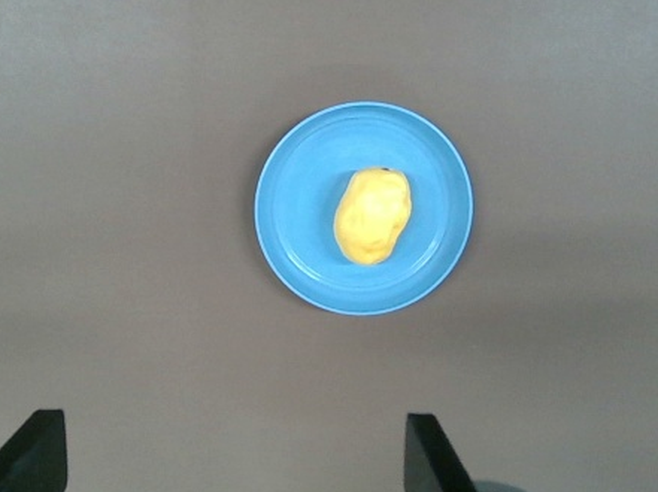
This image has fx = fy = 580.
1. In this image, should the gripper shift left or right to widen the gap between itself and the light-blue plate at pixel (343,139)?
left
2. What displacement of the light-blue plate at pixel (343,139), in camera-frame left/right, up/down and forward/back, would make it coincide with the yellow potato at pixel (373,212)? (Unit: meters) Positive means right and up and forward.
(+0.02, -0.07, -0.03)
